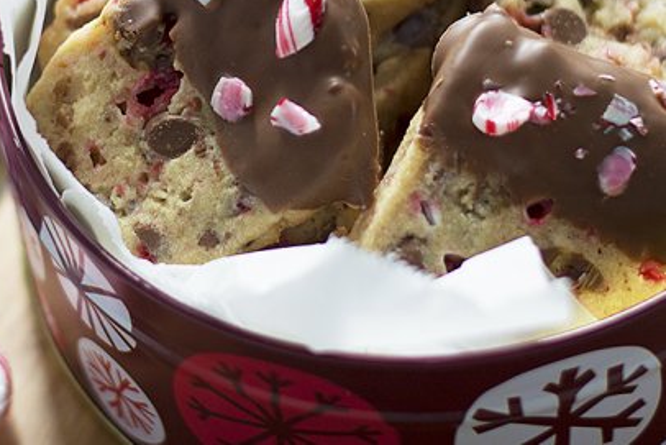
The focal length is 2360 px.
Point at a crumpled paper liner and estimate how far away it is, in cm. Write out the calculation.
Location: (286, 271)
Edge pixels: (5, 50), (512, 340)
Span in pixels = √((512 - 5)² + (340 - 50)²) = 584 px
Actual span ≈ 11.3 cm
Depth = focal length · actual span / span in pixels = 2360 · 11.3 / 584 = 45.7 cm
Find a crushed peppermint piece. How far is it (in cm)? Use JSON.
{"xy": [301, 12], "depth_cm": 47.6}
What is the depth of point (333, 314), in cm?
45.9
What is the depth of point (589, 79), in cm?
47.9
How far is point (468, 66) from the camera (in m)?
0.477
